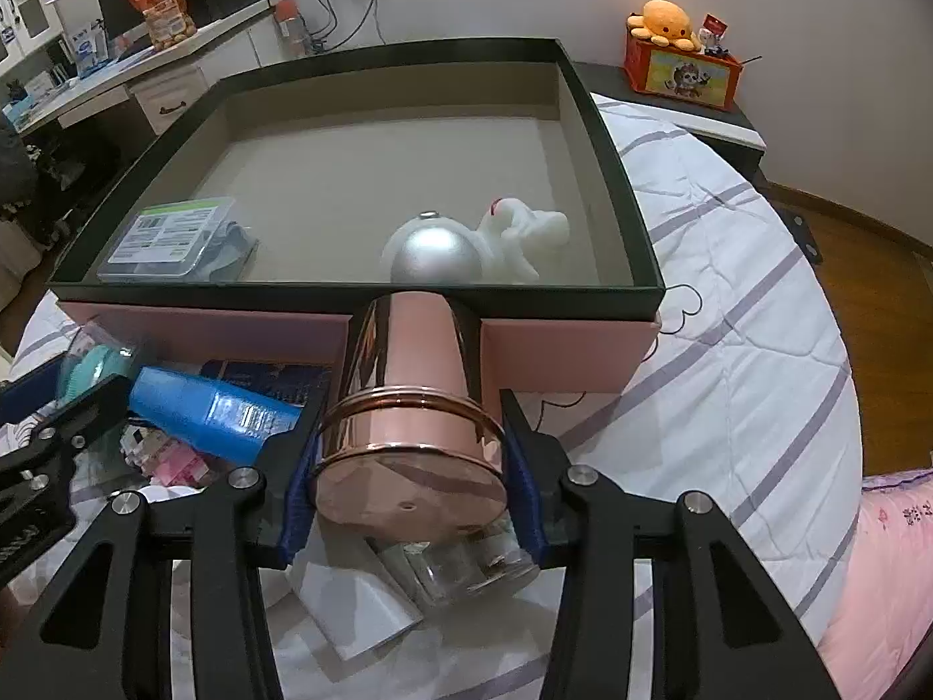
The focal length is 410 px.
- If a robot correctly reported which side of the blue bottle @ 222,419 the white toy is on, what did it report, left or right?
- Right.
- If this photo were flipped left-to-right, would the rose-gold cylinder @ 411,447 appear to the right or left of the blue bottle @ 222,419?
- Left.
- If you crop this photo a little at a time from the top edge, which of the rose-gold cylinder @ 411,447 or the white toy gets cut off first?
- The white toy.
